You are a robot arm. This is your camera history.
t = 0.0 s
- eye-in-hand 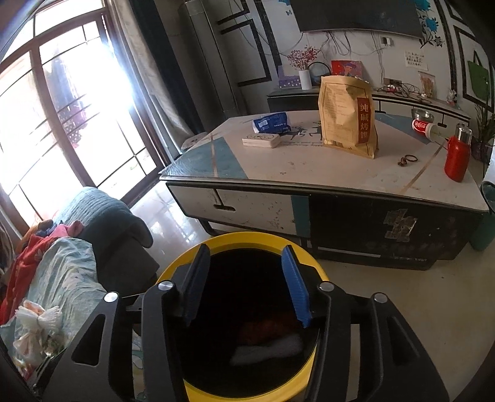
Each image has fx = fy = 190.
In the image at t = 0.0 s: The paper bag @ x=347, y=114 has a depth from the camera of 17.8 inches.
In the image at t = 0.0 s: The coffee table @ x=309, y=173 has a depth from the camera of 20.5 inches.
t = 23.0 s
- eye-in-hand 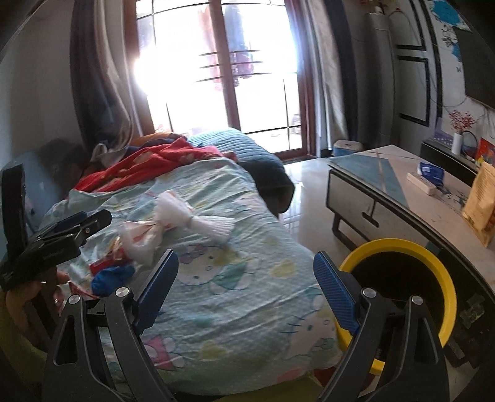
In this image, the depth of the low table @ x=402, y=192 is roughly 22.2 inches.
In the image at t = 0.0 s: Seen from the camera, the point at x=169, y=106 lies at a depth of 59.4 inches.
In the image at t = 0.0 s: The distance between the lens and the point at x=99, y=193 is 35.5 inches.
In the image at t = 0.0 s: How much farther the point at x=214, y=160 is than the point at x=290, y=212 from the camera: 5.9 inches.
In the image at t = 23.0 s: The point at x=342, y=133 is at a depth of 66.0 inches.
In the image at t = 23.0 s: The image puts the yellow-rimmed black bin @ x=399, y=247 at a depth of 11.3 inches.
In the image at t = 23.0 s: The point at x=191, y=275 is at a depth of 10.0 inches.
